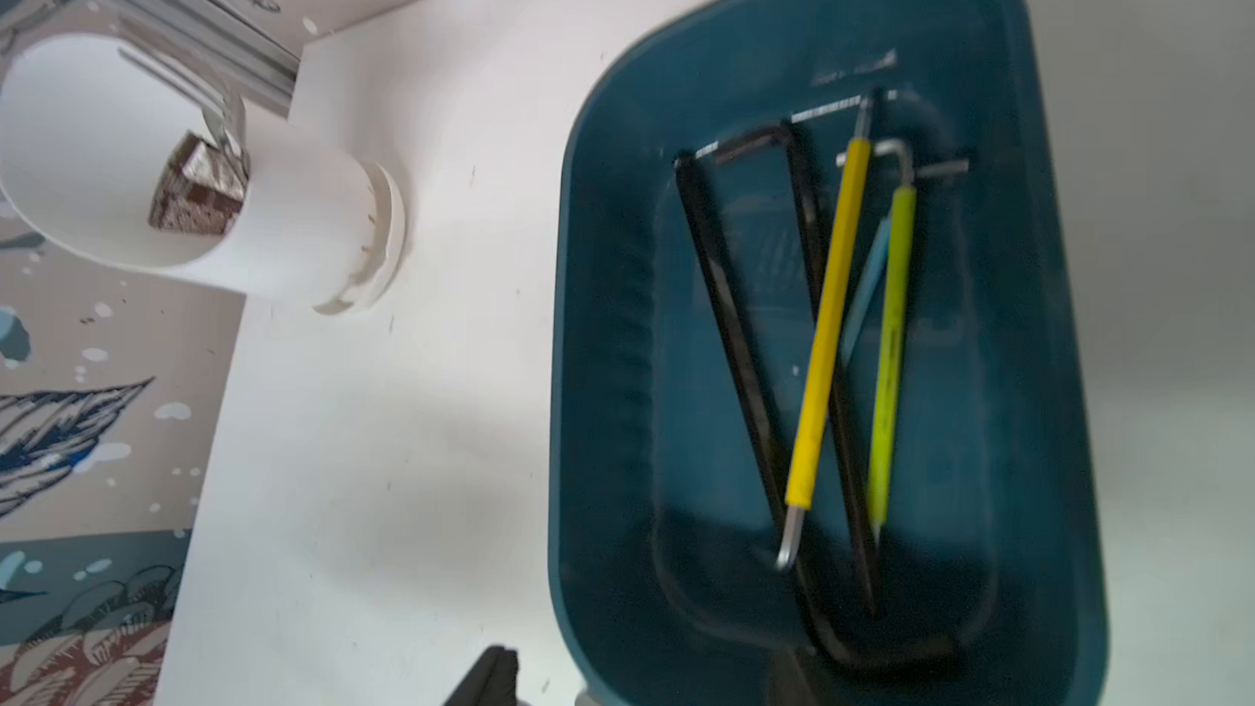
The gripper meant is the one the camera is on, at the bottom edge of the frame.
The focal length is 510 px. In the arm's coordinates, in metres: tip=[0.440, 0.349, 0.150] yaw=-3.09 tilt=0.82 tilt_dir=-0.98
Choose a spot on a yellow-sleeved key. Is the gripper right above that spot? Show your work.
Yellow-sleeved key: at (825, 340)
Where the gripper would land: (792, 583)
Error right in the image ≈ 0.021 m
Error up in the image ≈ 0.089 m
Image right, in the arm's axes = (cos(yaw), sin(yaw)) = (cos(-3.09), sin(-3.09)) = (-0.999, -0.052)
Image up, in the arm's axes = (-sin(yaw), cos(yaw)) = (0.052, -0.999)
Move = error right × image right + error up × image up = 0.021 × (-0.999, -0.052) + 0.089 × (0.052, -0.999) = (-0.016, -0.090) m
Goal = tip + move = (0.440, 0.349) + (-0.016, -0.090) = (0.424, 0.259) m
Length of the move = √((-0.016)² + (-0.090)²) = 0.091 m
Lined up (within 0.02 m)? 0.091 ≥ 0.02, so no
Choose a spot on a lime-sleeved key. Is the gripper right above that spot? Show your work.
Lime-sleeved key: at (890, 362)
Where the gripper would land: (792, 583)
Error right in the image ≈ 0.043 m
Error up in the image ≈ 0.080 m
Image right, in the arm's axes = (cos(yaw), sin(yaw)) = (cos(-3.09), sin(-3.09)) = (-0.999, -0.052)
Image up, in the arm's axes = (-sin(yaw), cos(yaw)) = (0.052, -0.999)
Move = error right × image right + error up × image up = 0.043 × (-0.999, -0.052) + 0.080 × (0.052, -0.999) = (-0.039, -0.082) m
Goal = tip + move = (0.440, 0.349) + (-0.039, -0.082) = (0.401, 0.267) m
Length of the move = √((-0.039)² + (-0.082)²) = 0.091 m
Lined up (within 0.02 m)? 0.091 ≥ 0.02, so no
